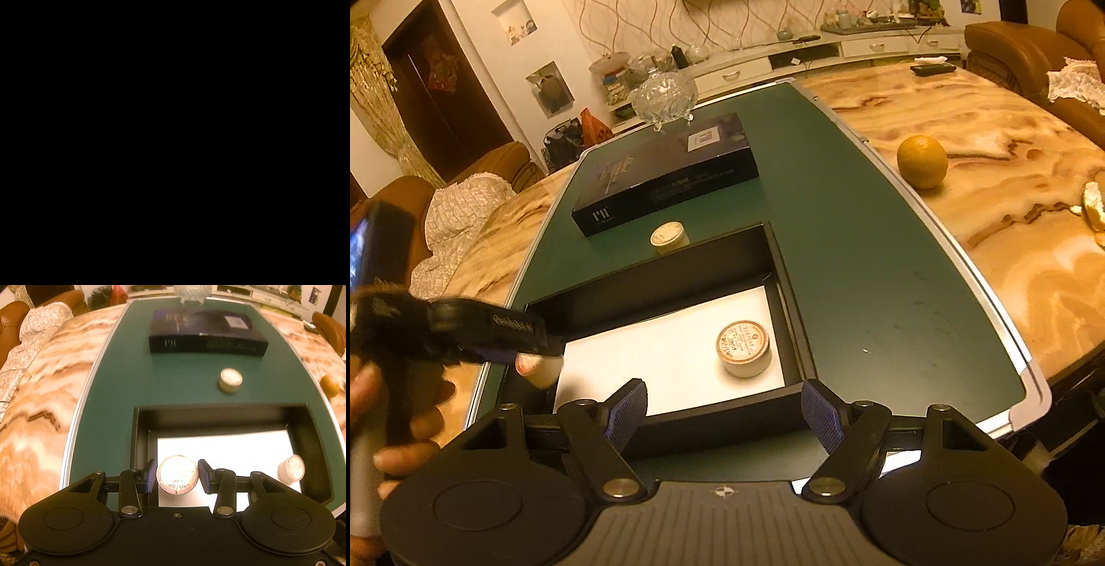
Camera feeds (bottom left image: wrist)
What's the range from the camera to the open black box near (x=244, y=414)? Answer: Approximately 0.217m.
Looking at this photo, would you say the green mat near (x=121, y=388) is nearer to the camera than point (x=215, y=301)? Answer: Yep.
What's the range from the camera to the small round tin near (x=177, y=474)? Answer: Approximately 0.140m.
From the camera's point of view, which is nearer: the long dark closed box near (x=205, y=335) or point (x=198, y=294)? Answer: The long dark closed box near (x=205, y=335).
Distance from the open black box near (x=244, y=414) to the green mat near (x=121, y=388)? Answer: Approximately 0.220m.
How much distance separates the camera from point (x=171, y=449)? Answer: Approximately 0.230m.
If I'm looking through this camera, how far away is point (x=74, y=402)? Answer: Approximately 0.290m.
